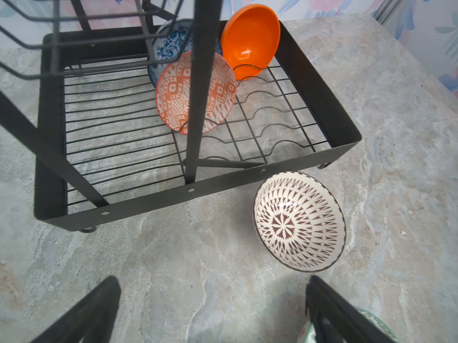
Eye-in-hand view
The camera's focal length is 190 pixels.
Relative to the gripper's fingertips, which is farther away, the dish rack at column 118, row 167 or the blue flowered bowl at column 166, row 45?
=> blue flowered bowl
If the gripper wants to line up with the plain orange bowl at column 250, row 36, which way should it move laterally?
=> right
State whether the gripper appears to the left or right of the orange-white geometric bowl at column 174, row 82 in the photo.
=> right
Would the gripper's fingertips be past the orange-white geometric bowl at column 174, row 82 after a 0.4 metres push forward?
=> Yes
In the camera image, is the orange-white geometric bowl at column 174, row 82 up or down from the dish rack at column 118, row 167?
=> up
